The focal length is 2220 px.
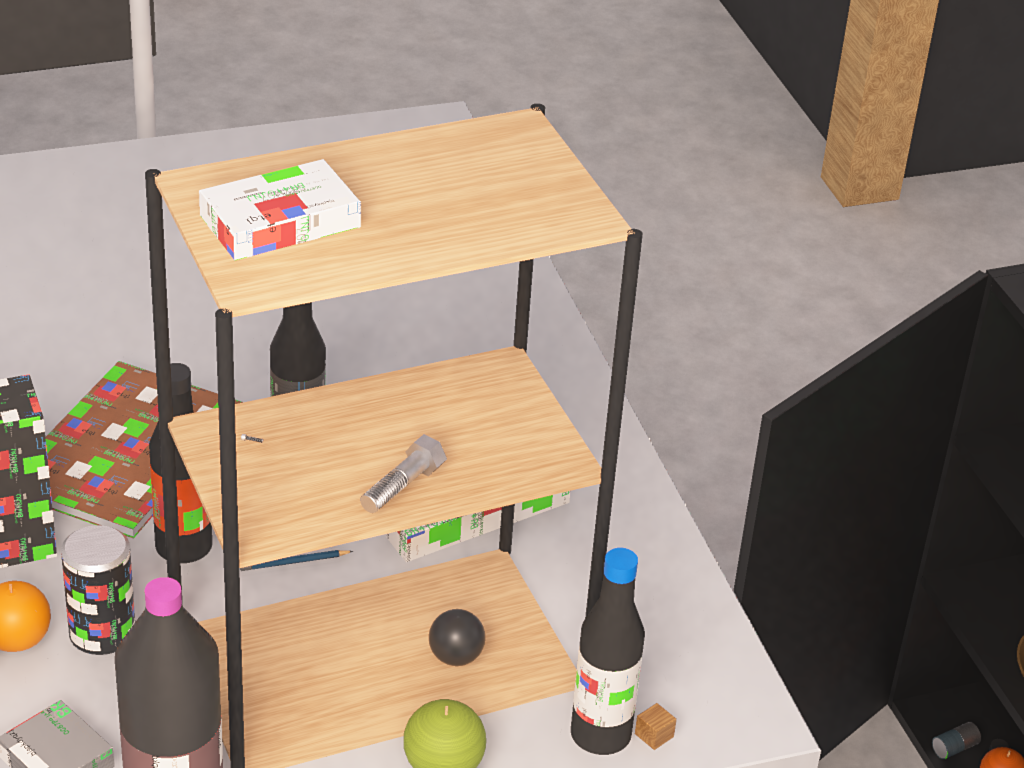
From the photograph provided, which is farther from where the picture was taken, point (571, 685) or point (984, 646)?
point (984, 646)

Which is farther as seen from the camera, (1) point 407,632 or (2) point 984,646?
(2) point 984,646

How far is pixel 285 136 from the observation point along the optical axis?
9.721 feet

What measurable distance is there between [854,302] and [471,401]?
198.6 centimetres

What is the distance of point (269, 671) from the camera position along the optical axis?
219.4 cm

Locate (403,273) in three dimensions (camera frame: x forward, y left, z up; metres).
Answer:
(1.802, 0.088, 0.090)

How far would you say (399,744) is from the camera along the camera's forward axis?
213.7 cm

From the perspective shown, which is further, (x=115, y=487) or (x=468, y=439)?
(x=115, y=487)

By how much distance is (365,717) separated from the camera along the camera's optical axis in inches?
84.80

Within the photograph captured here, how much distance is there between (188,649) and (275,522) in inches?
6.16

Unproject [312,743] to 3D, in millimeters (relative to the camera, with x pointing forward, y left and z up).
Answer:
(2124, 191, -344)

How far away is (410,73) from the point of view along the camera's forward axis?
4508 mm

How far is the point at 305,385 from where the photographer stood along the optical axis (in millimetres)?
2381

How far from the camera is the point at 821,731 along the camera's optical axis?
10.061ft

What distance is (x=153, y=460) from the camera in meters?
2.242

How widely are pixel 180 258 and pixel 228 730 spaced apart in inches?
31.00

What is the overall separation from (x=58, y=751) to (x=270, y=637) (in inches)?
10.13
